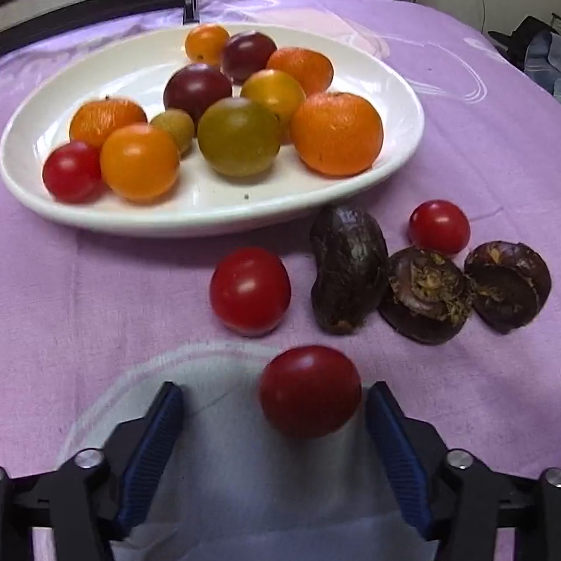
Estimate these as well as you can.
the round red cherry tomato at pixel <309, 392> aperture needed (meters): 0.032
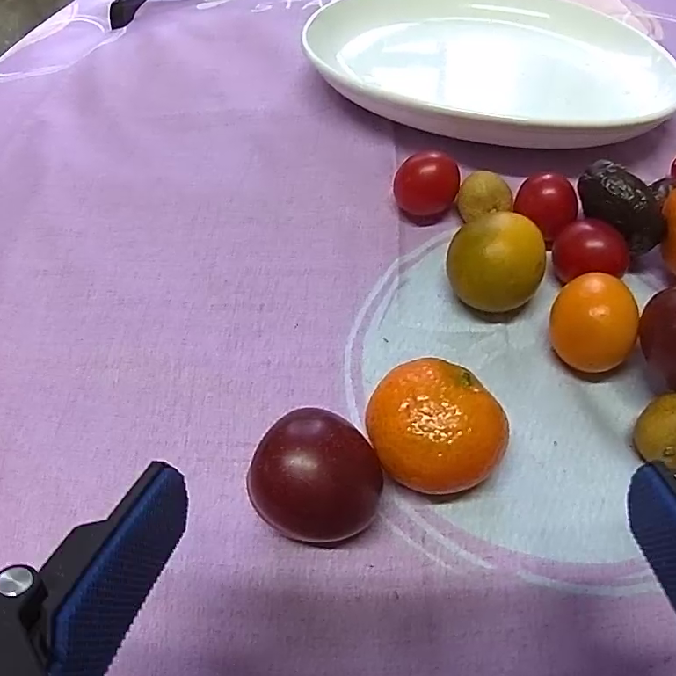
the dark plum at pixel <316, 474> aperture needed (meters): 0.039
